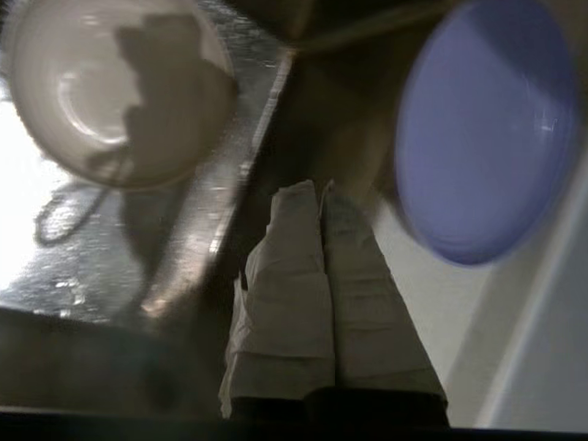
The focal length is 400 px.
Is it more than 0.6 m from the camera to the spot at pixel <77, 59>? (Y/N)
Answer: N
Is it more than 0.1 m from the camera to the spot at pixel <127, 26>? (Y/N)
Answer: Y
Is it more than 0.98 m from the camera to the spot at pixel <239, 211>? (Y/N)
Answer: N
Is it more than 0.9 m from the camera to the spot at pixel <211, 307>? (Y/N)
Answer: N
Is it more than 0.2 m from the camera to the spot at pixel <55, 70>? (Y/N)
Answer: Y
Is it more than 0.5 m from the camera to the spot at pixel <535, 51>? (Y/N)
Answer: N
